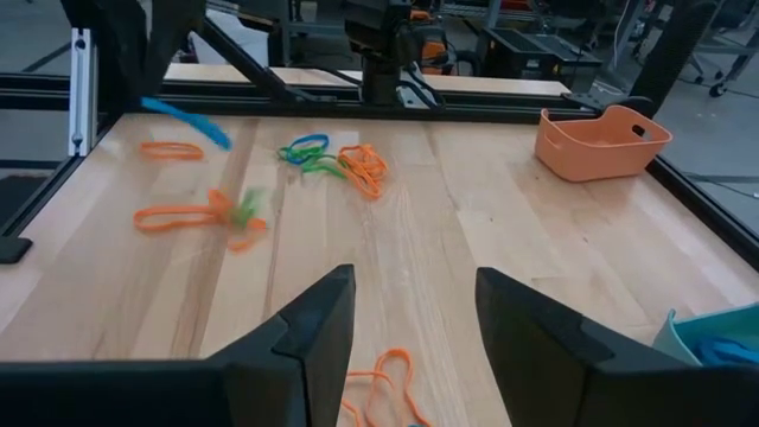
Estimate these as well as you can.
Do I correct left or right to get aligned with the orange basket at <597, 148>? Should be right.
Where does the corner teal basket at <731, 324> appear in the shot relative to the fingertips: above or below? In the shot, the corner teal basket at <731, 324> is below the fingertips.
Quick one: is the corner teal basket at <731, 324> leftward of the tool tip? no
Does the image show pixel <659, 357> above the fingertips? No.
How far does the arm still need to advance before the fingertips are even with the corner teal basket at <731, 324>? 17 centimeters along the approach axis.
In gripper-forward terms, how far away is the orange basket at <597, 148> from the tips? The orange basket at <597, 148> is 36 centimeters ahead.
